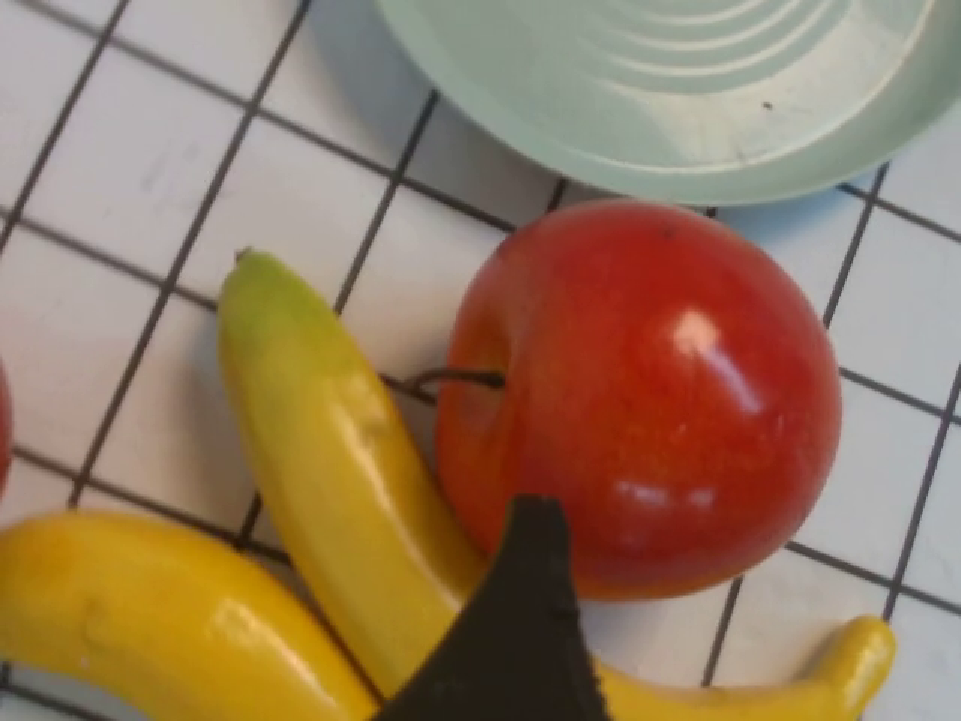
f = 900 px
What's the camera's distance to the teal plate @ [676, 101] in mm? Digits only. 247
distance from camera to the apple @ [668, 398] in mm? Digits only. 163
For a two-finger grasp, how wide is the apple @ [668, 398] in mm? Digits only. 82
